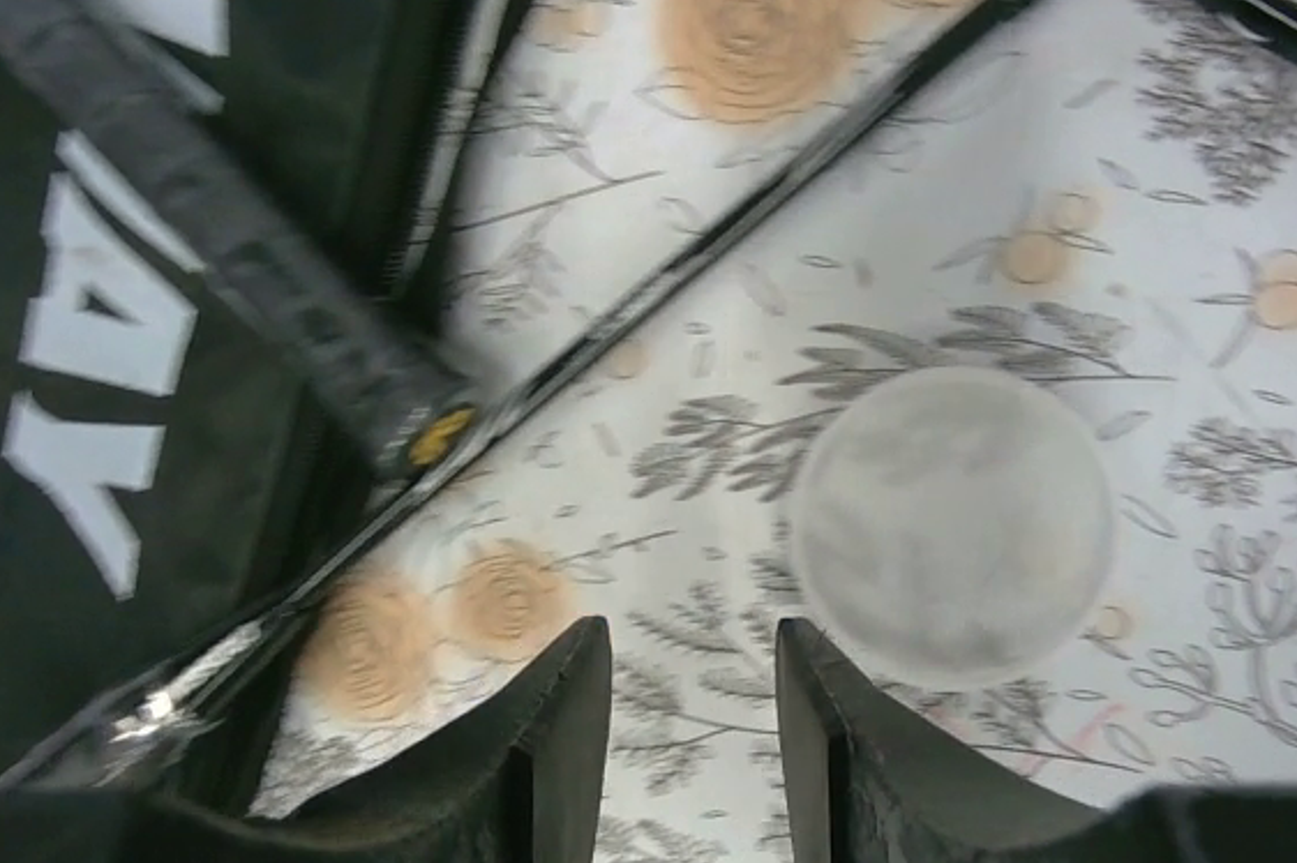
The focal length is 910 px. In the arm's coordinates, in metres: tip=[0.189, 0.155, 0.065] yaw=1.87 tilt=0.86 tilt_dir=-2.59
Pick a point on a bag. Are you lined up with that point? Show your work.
Bag: at (146, 471)
Going straight down, the gripper lands at: (757, 605)
Gap right in the picture ≈ -0.155 m
Gap up in the picture ≈ 0.031 m
Picture right, in the arm's axes = (cos(yaw), sin(yaw)) = (cos(1.87), sin(1.87)) = (-0.295, 0.956)
Picture up, in the arm's axes = (-sin(yaw), cos(yaw)) = (-0.956, -0.295)
Move = gap right × picture right + gap up × picture up = -0.155 × (-0.295, 0.956) + 0.031 × (-0.956, -0.295) = (0.016, -0.157) m
Target = tip + move = (0.189, 0.155) + (0.016, -0.157) = (0.205, -0.002) m
Length of the move = √(0.016² + (-0.157)²) = 0.158 m
Lined up (within 0.02 m)? 0.158 ≥ 0.02, so no
